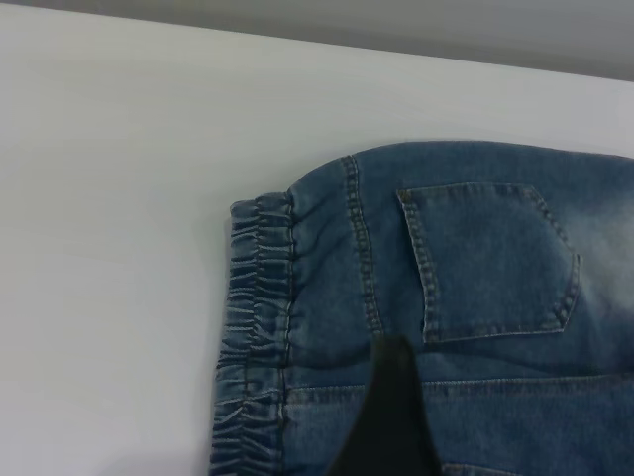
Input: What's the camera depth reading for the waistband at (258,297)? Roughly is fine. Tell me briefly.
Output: 39 cm, roughly.
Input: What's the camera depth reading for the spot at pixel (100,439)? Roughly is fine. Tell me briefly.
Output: 36 cm, roughly.
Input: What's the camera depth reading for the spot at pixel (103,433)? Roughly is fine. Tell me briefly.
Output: 36 cm, roughly.
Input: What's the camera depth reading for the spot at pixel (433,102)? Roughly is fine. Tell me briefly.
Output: 51 cm, roughly.
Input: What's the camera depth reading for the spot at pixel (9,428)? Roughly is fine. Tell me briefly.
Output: 35 cm, roughly.
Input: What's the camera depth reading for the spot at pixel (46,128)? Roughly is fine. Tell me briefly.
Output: 44 cm, roughly.
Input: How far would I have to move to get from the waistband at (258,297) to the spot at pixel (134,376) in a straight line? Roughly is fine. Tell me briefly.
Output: Roughly 9 cm.
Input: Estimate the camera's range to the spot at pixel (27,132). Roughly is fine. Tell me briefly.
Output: Somewhere near 43 cm.
